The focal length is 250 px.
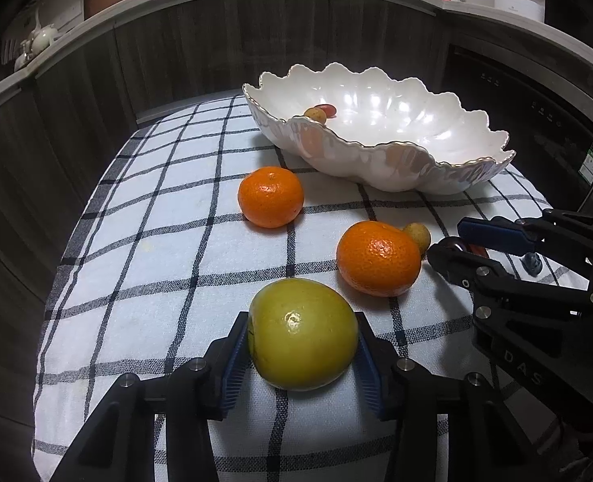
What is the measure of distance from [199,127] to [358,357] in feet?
1.076

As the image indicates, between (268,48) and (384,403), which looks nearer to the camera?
(384,403)

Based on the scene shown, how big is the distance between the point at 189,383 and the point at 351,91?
37.5cm

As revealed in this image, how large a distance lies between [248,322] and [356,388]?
0.061 m

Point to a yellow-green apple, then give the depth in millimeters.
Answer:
(302,333), 82 millimeters

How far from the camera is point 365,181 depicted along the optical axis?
0.190m

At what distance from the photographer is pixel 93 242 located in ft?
0.534

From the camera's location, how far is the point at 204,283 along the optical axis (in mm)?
141

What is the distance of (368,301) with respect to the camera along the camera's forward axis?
0.433ft

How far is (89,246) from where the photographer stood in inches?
6.29

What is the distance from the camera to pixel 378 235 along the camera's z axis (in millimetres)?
118

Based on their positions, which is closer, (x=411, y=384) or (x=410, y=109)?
(x=411, y=384)

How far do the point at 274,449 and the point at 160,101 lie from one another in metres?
0.803

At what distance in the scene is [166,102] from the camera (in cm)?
57.3

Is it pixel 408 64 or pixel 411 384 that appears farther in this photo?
pixel 408 64

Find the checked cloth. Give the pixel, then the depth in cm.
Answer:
(163, 238), 16.5 cm

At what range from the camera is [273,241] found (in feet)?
0.539

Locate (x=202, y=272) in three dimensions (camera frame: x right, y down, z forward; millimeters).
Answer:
(-59, 19, 146)

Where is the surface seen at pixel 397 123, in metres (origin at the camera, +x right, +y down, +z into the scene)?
(0.137, -0.163, 0.292)
